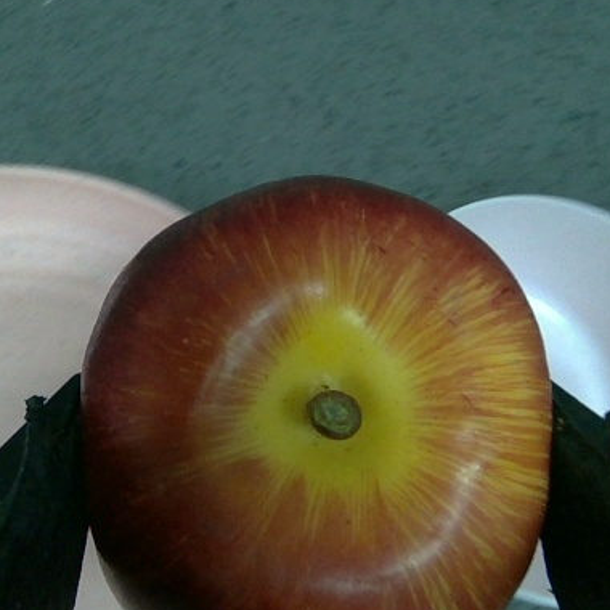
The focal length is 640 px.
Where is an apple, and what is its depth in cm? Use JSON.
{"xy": [317, 386], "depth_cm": 8.1}
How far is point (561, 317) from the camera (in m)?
0.226
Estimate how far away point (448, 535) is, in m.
0.076
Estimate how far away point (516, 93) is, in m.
0.279
